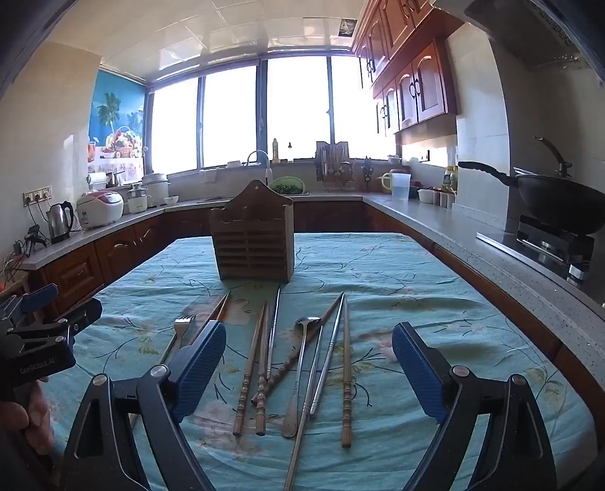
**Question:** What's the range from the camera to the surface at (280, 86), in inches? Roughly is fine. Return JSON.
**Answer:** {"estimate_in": 71}

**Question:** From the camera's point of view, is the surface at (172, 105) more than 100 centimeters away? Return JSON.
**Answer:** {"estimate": true}

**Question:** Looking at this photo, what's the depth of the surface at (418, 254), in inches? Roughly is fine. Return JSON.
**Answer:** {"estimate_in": 21}

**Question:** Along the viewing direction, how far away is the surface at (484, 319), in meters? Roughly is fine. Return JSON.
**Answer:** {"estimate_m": 0.27}

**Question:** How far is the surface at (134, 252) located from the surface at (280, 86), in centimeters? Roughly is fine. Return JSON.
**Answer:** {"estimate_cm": 194}

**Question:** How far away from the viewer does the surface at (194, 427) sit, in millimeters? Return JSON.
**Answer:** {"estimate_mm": 146}

